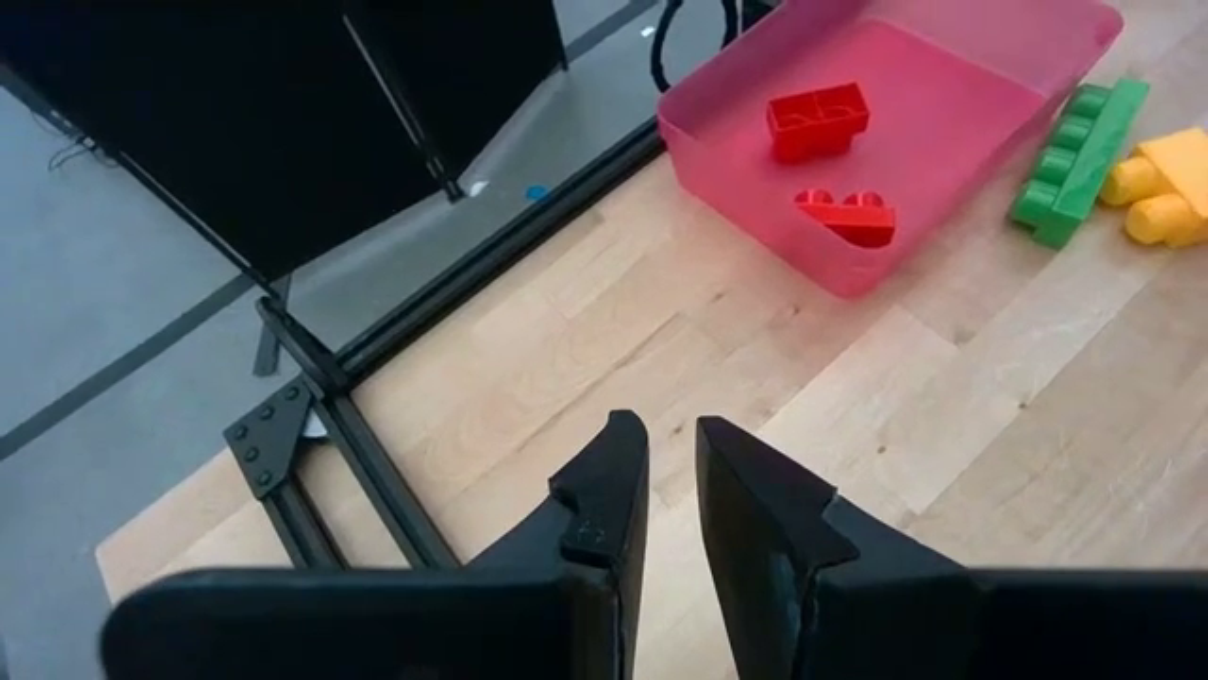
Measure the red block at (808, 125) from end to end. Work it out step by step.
Real size ~ 6.8 cm
Opposite edges: (771, 132), (869, 114)
Apparent size = sqrt((869 - 771)**2 + (132 - 114)**2) = 100 px
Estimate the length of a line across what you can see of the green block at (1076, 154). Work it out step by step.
Real size ~ 4.2 cm
Opposite edges: (1048, 140), (1109, 171)
Apparent size = sqrt((1109 - 1048)**2 + (171 - 140)**2) = 68 px
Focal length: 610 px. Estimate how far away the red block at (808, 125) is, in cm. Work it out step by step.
Depth = focal length * real size / apparent size = 610 * 6.8 / 100 = 41.5 cm
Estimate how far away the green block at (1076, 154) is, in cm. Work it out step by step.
Depth = focal length * real size / apparent size = 610 * 4.2 / 68 = 37.7 cm
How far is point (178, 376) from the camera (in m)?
1.64
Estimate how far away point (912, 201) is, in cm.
41.9
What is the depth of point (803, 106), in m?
0.44
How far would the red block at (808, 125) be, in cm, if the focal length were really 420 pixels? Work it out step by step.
Depth = focal length * real size / apparent size = 420 * 6.8 / 100 = 28.6 cm
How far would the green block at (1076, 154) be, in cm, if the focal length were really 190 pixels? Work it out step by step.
Depth = focal length * real size / apparent size = 190 * 4.2 / 68 = 11.7 cm
